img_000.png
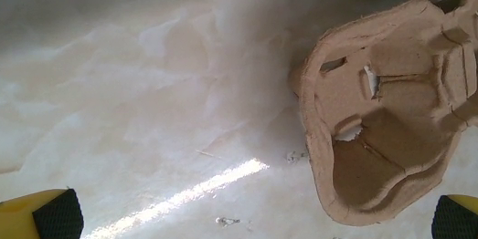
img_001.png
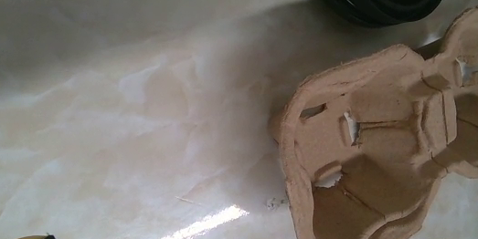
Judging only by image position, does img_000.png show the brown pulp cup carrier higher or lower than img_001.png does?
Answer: Higher.
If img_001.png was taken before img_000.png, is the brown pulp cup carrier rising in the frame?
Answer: Yes.
